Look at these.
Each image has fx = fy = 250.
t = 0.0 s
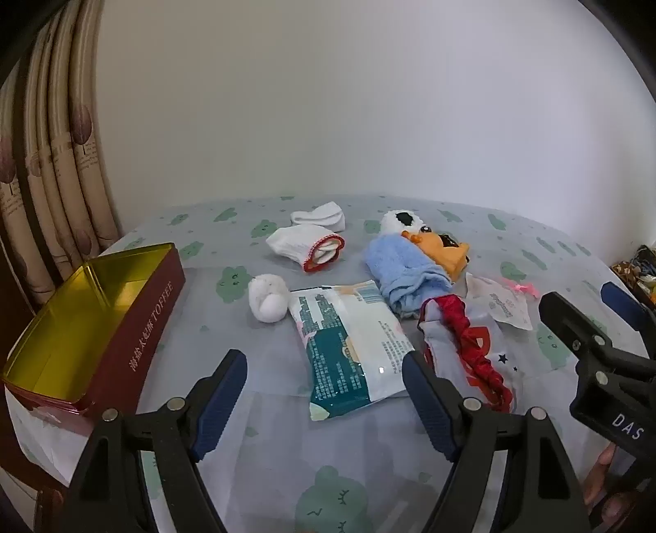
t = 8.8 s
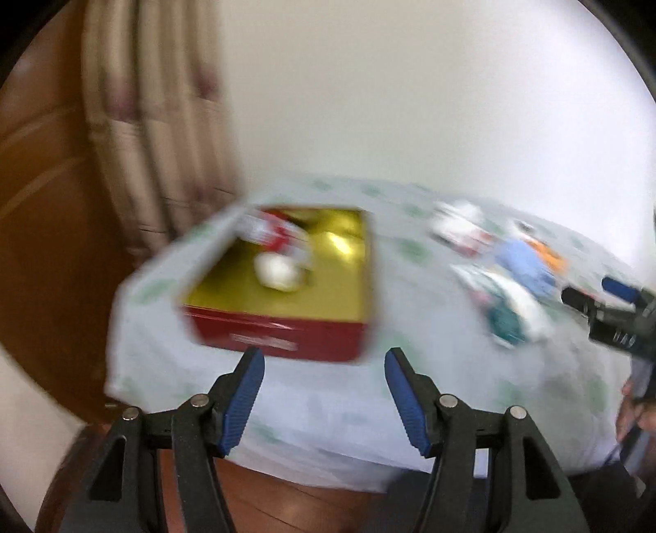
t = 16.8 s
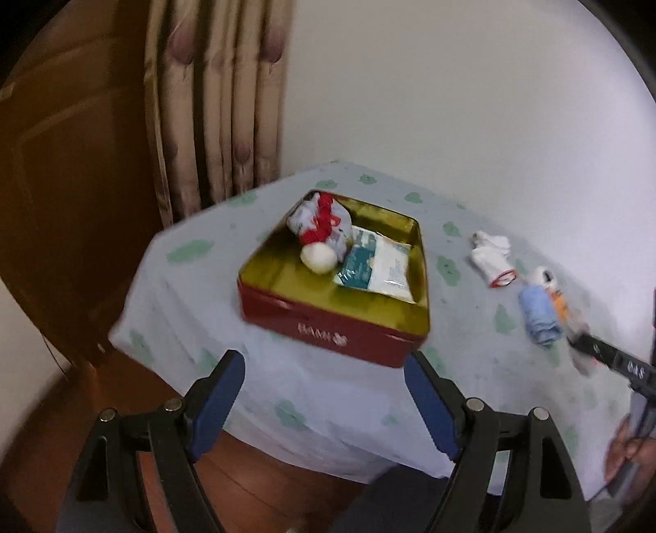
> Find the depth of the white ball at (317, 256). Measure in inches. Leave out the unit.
11.2
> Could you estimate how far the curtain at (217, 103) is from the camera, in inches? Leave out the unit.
20.0
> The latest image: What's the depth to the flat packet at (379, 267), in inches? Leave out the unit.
11.6
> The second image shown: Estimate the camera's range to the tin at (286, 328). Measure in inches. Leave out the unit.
7.9
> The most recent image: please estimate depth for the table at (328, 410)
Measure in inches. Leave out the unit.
8.1
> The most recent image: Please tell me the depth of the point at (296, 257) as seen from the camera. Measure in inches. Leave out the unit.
12.1
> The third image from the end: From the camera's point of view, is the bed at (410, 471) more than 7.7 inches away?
No.
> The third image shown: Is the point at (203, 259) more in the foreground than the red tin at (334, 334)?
No.
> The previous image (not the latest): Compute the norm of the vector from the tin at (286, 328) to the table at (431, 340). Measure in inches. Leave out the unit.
5.7
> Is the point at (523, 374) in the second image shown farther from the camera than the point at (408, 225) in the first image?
No.
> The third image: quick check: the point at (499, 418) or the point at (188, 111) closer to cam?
point at (499, 418)
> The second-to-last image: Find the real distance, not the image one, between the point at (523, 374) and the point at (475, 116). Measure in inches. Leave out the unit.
22.5
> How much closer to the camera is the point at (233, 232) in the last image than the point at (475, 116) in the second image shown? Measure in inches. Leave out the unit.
3.3
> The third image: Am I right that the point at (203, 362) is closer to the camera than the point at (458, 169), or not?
Yes.
